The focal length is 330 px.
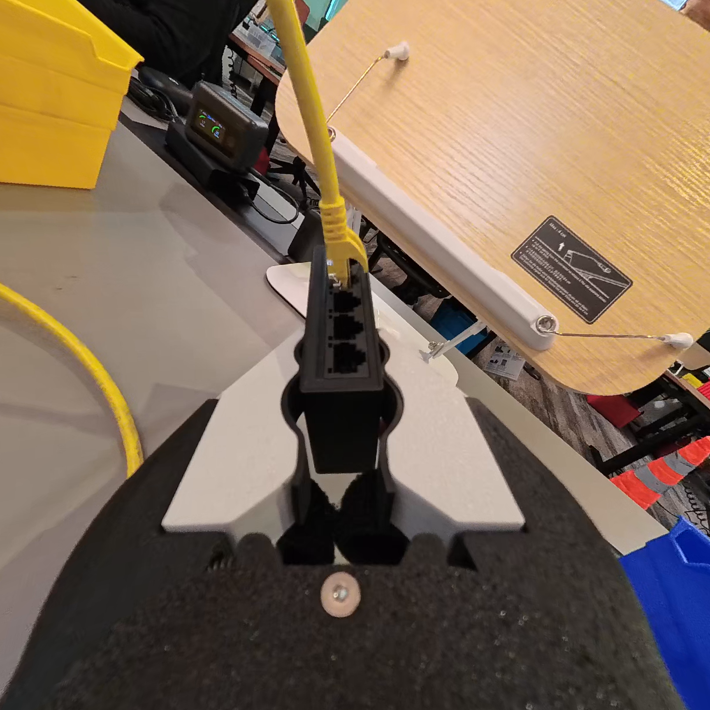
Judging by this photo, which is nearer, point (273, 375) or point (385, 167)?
point (273, 375)

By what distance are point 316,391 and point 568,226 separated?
0.23 meters

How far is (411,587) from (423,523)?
18 millimetres

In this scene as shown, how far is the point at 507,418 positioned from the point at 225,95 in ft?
1.64

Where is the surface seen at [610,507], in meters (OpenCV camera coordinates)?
(0.313, 0.189, 0.410)

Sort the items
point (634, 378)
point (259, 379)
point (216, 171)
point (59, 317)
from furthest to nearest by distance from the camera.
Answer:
point (216, 171) → point (634, 378) → point (59, 317) → point (259, 379)

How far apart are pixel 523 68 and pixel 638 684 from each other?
1.067 feet

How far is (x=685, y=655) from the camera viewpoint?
0.15 meters

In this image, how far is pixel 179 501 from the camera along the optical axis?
0.213 feet

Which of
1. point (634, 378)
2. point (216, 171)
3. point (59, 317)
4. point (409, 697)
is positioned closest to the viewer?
point (409, 697)

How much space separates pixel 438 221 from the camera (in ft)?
0.79

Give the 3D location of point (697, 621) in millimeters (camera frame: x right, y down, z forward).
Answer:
(158, 124, 153)

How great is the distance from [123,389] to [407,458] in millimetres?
158

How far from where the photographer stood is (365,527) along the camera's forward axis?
0.581ft

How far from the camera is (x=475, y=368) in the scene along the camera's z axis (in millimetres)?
485

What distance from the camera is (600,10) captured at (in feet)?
0.79

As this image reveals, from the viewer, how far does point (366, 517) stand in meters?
0.18

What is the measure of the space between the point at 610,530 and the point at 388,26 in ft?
1.70

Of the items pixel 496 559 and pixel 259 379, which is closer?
pixel 496 559

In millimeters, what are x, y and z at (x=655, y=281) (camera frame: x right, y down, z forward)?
(195, -47, 224)

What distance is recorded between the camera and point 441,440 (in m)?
0.08

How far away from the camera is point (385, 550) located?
6.69 inches

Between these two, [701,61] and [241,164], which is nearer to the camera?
[701,61]
